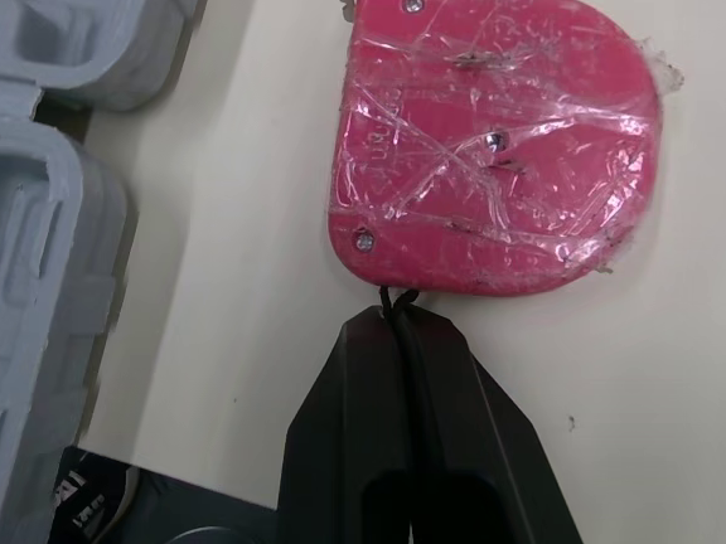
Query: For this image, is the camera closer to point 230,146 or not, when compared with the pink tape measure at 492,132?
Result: No.
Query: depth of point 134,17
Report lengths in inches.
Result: 3.7 inches from the camera.
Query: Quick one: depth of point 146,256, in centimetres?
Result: 11.1 centimetres.
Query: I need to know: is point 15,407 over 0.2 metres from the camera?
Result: No.
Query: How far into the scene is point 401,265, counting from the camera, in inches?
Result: The depth is 3.5 inches.
